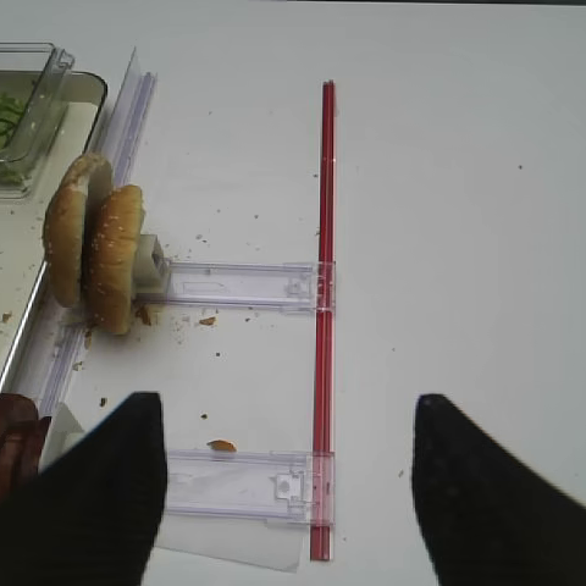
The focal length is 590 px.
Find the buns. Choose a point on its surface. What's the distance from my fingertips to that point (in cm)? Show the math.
Where the fingertips would meet: at (289, 439), depth ≈ 11.9 cm
Buns: at (93, 259), depth ≈ 33.5 cm
Forward = object depth - fingertip depth = 33.5 - 11.9 = 21.6 cm
Right of the fingertips ≈ -11.0 cm
Down from the fingertips ≈ -4.2 cm
Straight-line distance = √(forward² + right² + down²) = √(21.6² + (-11.0)² + (-4.2)²) = 24.6 cm
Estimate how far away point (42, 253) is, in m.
0.427
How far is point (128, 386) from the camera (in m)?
0.367
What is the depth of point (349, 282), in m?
0.413
